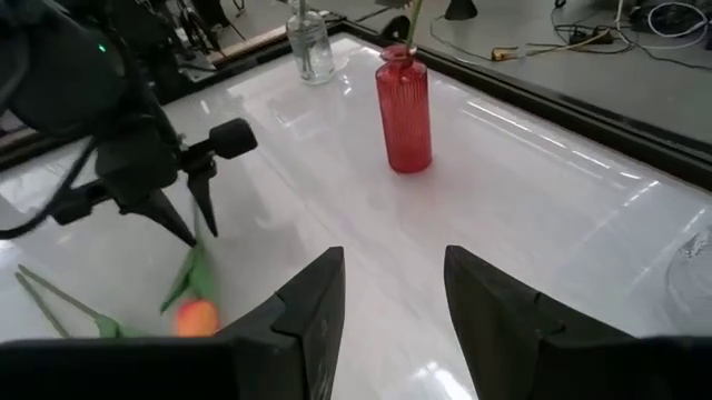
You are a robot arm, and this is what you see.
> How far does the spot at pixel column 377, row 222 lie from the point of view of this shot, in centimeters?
37.3 cm from the camera.
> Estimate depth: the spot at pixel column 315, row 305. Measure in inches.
Approximately 2.7 in.
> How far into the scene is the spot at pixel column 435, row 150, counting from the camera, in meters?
Around 0.443 m.
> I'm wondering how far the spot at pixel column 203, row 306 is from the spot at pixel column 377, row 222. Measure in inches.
Estimated: 7.1 in.
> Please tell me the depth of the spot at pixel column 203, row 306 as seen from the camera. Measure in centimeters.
Its depth is about 31.1 cm.
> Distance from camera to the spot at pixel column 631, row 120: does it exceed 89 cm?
Yes
